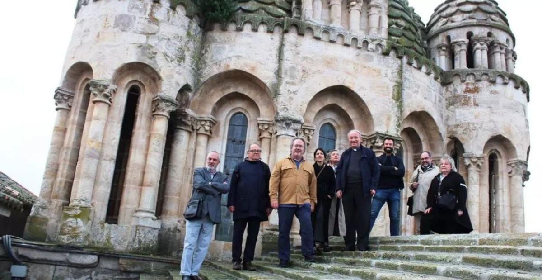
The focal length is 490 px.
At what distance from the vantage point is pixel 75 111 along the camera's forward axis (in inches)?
505

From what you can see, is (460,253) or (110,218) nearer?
(460,253)

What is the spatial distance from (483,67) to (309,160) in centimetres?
793

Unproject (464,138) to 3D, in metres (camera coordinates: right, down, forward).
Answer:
(6.61, -0.06, 16.88)

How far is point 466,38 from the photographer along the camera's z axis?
18406mm

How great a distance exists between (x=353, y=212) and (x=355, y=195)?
291 mm

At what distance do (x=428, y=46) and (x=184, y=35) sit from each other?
408 inches

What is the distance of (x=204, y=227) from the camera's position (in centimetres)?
746

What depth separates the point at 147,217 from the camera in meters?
11.8

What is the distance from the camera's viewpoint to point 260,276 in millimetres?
6809

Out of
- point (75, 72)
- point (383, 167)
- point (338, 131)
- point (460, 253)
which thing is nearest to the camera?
point (460, 253)

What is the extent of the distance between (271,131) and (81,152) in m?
5.17

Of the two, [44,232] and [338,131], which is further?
[338,131]

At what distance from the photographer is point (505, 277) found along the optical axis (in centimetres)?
462

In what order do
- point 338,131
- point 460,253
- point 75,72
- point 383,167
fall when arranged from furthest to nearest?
point 338,131 > point 75,72 > point 383,167 > point 460,253

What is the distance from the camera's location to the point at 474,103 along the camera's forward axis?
672 inches

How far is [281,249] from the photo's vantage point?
25.7 feet

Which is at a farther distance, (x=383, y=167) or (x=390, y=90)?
(x=390, y=90)

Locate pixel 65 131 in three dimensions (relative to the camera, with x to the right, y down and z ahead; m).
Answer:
(-5.32, -0.22, 12.79)

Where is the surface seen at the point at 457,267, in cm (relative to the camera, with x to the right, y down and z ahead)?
(204, 139, 539)

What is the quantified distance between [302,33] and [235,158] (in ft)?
13.6

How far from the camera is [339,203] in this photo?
32.7 feet

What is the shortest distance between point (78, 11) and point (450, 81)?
12.3 m
